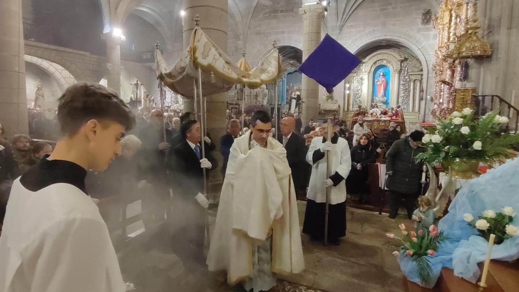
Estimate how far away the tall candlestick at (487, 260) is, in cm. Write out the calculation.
Endpoints: (493, 234), (482, 287)
True span ≈ 39.6 cm
Span in the image = sqrt((493 - 482)^2 + (287 - 234)^2) = 54 px
Focal length ≈ 290 px
Distance from the camera = focal length * true span / span in the image = 290 * 39.6 / 54 = 212.7 cm
